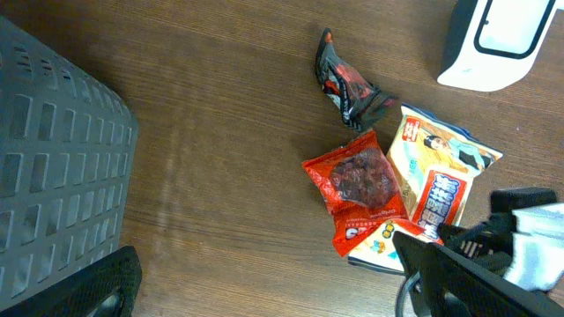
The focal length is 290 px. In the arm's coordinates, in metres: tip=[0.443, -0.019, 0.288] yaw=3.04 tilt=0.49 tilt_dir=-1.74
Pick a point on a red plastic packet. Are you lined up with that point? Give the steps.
Red plastic packet: at (351, 173)
Going straight down, the gripper lands at: (273, 190)
Gap right in the picture ≈ 0.096 m
Gap up in the picture ≈ 0.025 m
Picture right, in the arm's axes = (cos(yaw), sin(yaw)) = (cos(3.04), sin(3.04)) = (-0.995, 0.101)
Picture up, in the arm's axes = (-sin(yaw), cos(yaw)) = (-0.101, -0.995)
Move = gap right * picture right + gap up * picture up = 0.096 * (-0.995, 0.101) + 0.025 * (-0.101, -0.995) = (-0.098, -0.015) m
New position = tip + move = (0.443, -0.019) + (-0.098, -0.015) = (0.345, -0.034) m
Length of the move = sqrt((-0.098)^2 + (-0.015)^2) = 0.099 m
Lined up (within 0.02 m)? 0.099 >= 0.02, so no
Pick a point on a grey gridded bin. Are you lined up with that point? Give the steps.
Grey gridded bin: at (69, 123)
Going straight down, the gripper lands at: (273, 190)
Gap right in the picture ≈ -0.162 m
Gap up in the picture ≈ 0.064 m
Picture right, in the arm's axes = (cos(yaw), sin(yaw)) = (cos(3.04), sin(3.04)) = (-0.995, 0.101)
Picture up, in the arm's axes = (-sin(yaw), cos(yaw)) = (-0.101, -0.995)
Move = gap right * picture right + gap up * picture up = -0.162 * (-0.995, 0.101) + 0.064 * (-0.101, -0.995) = (0.155, -0.080) m
New position = tip + move = (0.443, -0.019) + (0.155, -0.080) = (0.598, -0.099) m
Length of the move = sqrt(0.155^2 + (-0.080)^2) = 0.174 m
Lined up (within 0.02 m)? 0.174 >= 0.02, so no
